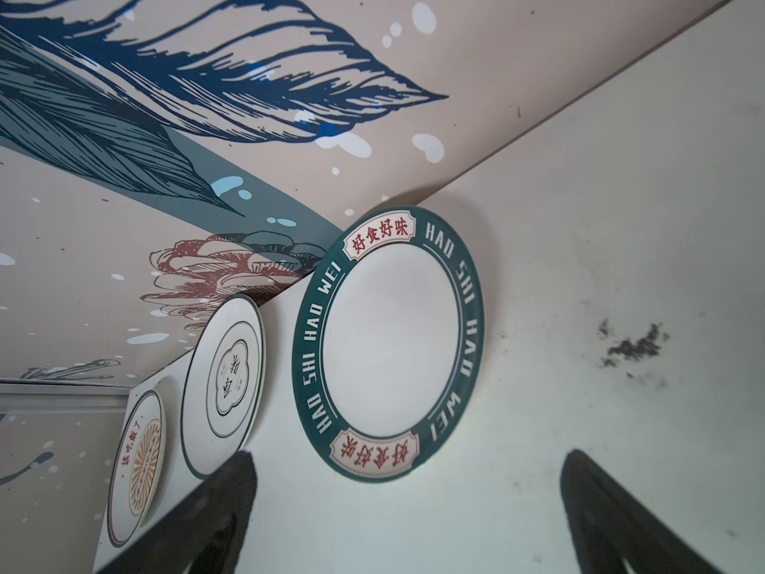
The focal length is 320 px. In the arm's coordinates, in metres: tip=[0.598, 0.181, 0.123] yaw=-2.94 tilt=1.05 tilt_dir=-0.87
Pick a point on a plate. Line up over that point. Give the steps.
Plate: at (389, 321)
Going straight down, the gripper lands at: (530, 448)
Error right in the image ≈ -0.091 m
Error up in the image ≈ 0.079 m
Image right, in the arm's axes = (cos(yaw), sin(yaw)) = (cos(-2.94), sin(-2.94)) = (-0.980, -0.200)
Image up, in the arm's axes = (-sin(yaw), cos(yaw)) = (0.200, -0.980)
Move = error right * image right + error up * image up = -0.091 * (-0.980, -0.200) + 0.079 * (0.200, -0.980) = (0.105, -0.059) m
Target = tip + move = (0.598, 0.181) + (0.105, -0.059) = (0.703, 0.122) m
Length of the move = sqrt(0.105^2 + (-0.059)^2) = 0.120 m
Lined up before the move (within 0.02 m)? 0.120 >= 0.02, so no
